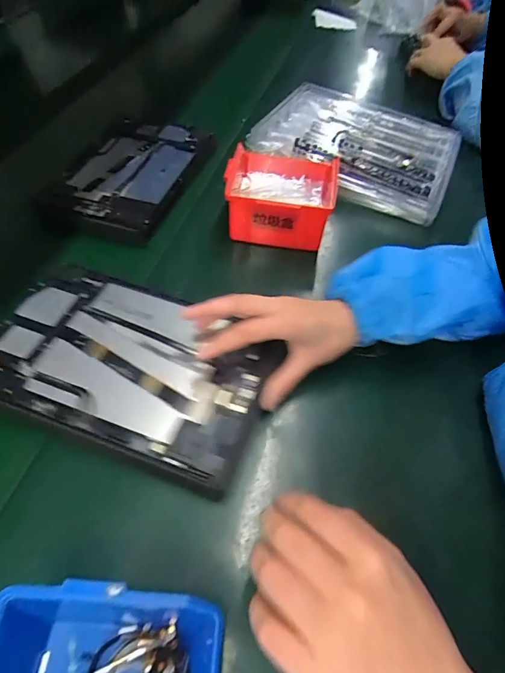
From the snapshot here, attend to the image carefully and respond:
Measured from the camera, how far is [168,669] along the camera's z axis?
0.24 meters

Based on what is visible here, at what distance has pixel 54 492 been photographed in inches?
12.61

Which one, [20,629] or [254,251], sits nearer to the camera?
[20,629]

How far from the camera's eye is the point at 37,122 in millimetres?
742

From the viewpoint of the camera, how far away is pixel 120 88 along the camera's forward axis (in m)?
0.78

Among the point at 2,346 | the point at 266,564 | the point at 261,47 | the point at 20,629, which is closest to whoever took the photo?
the point at 266,564

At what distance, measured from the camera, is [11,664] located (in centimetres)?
24.2

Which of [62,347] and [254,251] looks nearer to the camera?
[62,347]

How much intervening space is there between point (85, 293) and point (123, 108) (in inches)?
22.39

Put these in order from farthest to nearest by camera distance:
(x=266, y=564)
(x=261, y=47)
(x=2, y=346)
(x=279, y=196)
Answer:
(x=261, y=47) > (x=279, y=196) > (x=2, y=346) > (x=266, y=564)

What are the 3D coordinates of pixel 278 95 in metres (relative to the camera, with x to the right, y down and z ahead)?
(0.053, -0.504, 0.831)

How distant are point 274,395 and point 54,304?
0.770 ft

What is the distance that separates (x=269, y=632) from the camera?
0.19 metres

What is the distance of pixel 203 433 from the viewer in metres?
0.32

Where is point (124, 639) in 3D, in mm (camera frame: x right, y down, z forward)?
(-82, 194, 255)

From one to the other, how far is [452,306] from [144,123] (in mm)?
541

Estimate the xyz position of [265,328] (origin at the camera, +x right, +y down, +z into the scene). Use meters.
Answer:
(0.011, -0.006, 0.333)

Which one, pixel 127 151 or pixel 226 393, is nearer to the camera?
pixel 226 393

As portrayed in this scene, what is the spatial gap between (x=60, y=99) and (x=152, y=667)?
2.755 feet

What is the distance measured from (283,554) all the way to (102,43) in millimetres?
1308

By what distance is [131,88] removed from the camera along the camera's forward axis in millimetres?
761

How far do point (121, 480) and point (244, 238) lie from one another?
0.985 feet

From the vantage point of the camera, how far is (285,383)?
1.148 feet
